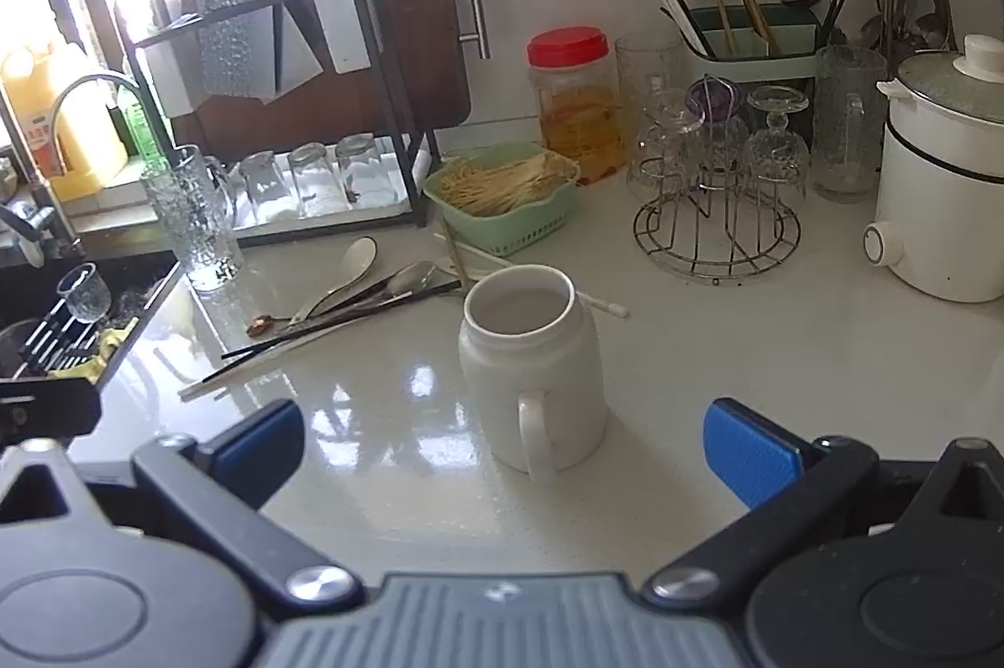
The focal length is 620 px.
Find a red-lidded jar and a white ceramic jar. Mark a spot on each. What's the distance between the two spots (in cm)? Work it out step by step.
Red-lidded jar: at (571, 79), depth ≈ 68.2 cm
White ceramic jar: at (529, 356), depth ≈ 35.6 cm
Gap in the image plane ≈ 26.4 cm
Depth gap = 68.2 - 35.6 = 32.6 cm
Total distance = sqrt(gap in the image plane^2 + depth gap^2) = sqrt(26.4^2 + 32.6^2) = 41.9 cm
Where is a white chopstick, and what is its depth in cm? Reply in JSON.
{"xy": [618, 310], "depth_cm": 53.8}
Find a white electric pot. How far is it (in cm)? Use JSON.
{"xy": [973, 132], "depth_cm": 37.1}
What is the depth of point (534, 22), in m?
0.733
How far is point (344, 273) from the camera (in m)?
0.667
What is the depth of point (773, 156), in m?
0.558
